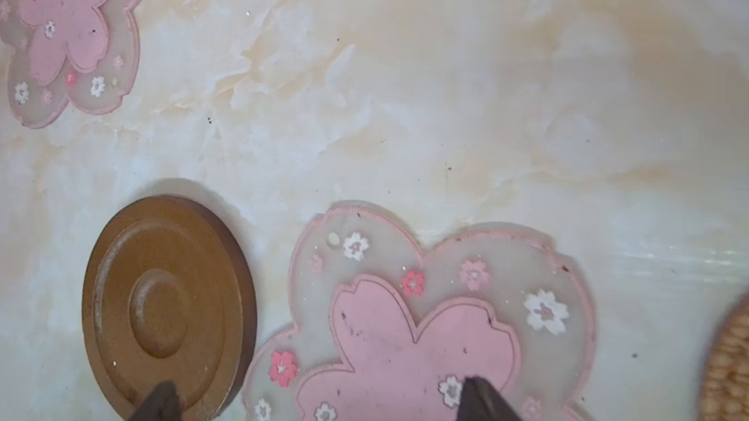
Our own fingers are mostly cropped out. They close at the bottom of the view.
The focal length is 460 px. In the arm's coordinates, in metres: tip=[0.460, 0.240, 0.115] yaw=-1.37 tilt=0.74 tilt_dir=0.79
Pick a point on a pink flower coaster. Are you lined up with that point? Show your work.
Pink flower coaster: at (410, 320)
Going straight down, the gripper lands at: (426, 310)
Gap right in the picture ≈ -0.006 m
Gap up in the picture ≈ -0.004 m
Picture right, in the arm's axes = (cos(yaw), sin(yaw)) = (cos(-1.37), sin(-1.37)) = (0.199, -0.980)
Picture up, in the arm's axes = (-sin(yaw), cos(yaw)) = (0.980, 0.199)
Move = gap right · picture right + gap up · picture up = -0.006 · (0.199, -0.980) + (-0.004) · (0.980, 0.199) = (-0.005, 0.005) m
Target = tip + move = (0.460, 0.240) + (-0.005, 0.005) = (0.455, 0.245) m
Distance to move = √((-0.005)² + 0.005²) = 0.007 m
Lined up (within 0.02 m)? 0.007 < 0.02, so yes
